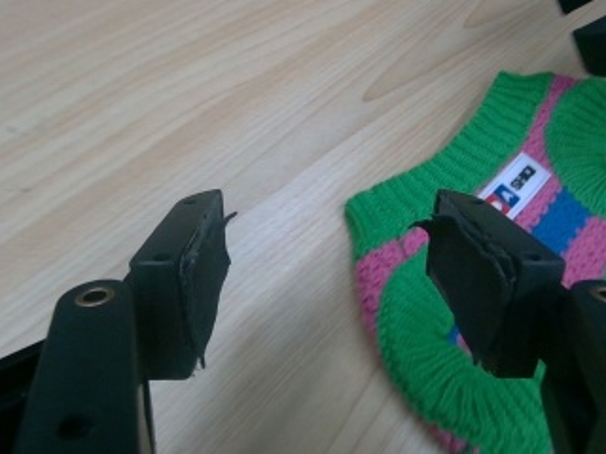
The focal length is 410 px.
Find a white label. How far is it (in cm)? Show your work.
Pixel: (510, 193)
Endpoints: (500, 171), (530, 199)
Span in pixels = √((530 - 500)² + (199 - 171)²) = 41 px
Real span ≈ 1.5 cm
Distance from the camera = focal length · real span / span in pixels = 410 · 1.5 / 41 = 15.0 cm
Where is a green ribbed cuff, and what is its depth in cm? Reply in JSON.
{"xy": [394, 203], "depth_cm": 14.4}
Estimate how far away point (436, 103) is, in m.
0.179
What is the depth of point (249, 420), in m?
0.117
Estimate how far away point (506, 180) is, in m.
0.151
